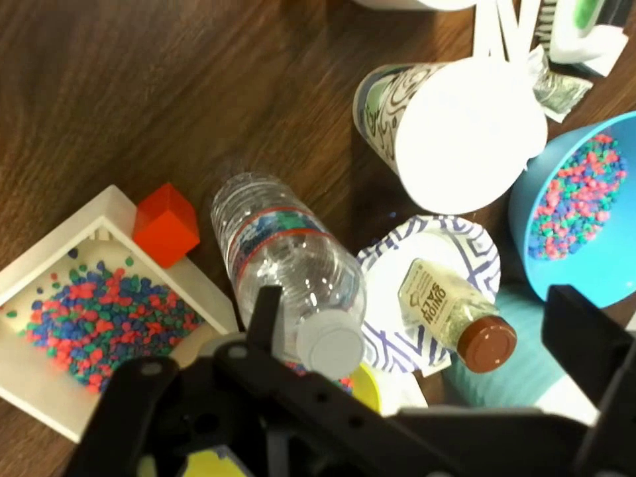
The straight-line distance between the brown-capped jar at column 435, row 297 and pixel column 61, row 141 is 294 millimetres.
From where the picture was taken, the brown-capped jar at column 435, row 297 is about 392 millimetres away.
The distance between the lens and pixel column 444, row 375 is 502 millimetres.
